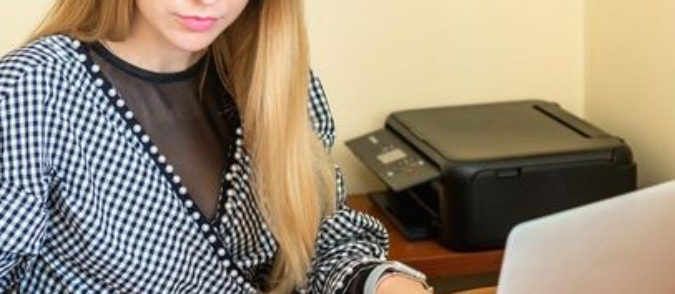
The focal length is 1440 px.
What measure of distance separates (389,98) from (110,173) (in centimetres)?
109

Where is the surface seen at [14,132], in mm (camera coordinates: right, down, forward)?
(-347, -16, 1550)

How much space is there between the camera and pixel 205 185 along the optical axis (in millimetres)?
1733

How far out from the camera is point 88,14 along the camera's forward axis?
1.68 metres

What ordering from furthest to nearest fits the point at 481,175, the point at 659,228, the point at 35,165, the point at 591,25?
the point at 591,25 → the point at 481,175 → the point at 35,165 → the point at 659,228

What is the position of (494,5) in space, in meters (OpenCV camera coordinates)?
(0.29, -0.26, 2.66)

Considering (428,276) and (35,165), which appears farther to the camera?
(428,276)

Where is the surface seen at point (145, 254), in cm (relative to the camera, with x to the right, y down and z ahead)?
(-22, 13, 168)

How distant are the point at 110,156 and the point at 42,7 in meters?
0.95

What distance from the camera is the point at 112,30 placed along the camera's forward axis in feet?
5.53

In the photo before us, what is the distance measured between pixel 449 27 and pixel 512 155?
0.49 meters

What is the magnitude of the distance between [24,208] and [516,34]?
135cm

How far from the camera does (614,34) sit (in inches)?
100.0

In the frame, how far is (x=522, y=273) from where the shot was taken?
1140 mm

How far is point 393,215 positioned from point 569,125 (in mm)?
333

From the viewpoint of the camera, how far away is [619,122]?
255 cm

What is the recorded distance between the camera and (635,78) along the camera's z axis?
246 centimetres

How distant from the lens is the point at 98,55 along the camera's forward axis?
66.3 inches

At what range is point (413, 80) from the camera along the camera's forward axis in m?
2.67

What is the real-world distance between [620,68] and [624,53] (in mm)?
31

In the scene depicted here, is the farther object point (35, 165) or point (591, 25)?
point (591, 25)

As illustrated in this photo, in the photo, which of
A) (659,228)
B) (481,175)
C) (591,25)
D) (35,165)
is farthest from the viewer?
(591,25)

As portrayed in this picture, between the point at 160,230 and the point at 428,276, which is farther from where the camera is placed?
the point at 428,276
